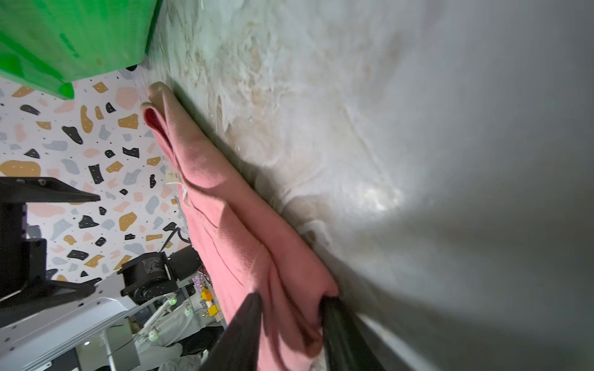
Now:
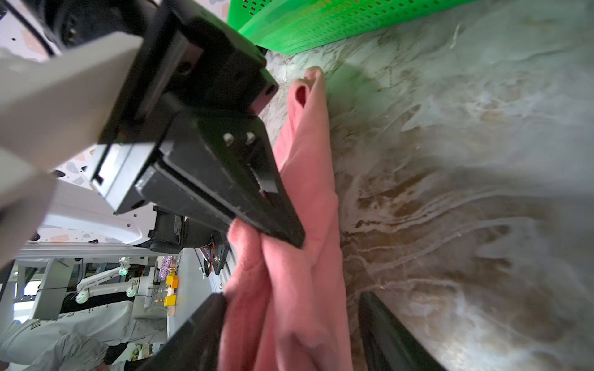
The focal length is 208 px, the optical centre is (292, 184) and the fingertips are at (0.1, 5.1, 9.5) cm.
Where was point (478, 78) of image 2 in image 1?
[231, 46]
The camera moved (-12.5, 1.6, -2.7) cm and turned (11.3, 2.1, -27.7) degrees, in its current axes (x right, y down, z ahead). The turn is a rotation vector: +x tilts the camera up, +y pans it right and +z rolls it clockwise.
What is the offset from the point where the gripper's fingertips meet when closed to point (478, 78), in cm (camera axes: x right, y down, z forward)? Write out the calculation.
In image 1: (231, 46)
Lens distortion: small
Corrected for the turn = (231, 46) rotated by (-11.3, -2.1, 27.7) degrees = (285, 85)
Shift in x = 285 - 478 = -193 px
Pixels from centre = 285 - 292 = -7 px
Depth = (focal length * move right - pixels from centre * move ahead) / shift = (208 * (-12.5) - (-7) * (-2.7)) / (-193) = (-2600 - 18.9) / (-193) = -2618.9 / (-193) = 13.6 cm
Right of the camera ~ 12.2 cm
Down from the camera ~ -6.5 cm
From the fingertips = (right, down, depth) - fingertips = (12.2, -6.5, 13.6) - (0.1, 5.1, 9.5) = (12.1, -11.6, 4.1) cm
Would closing now pinch that exact spot? no
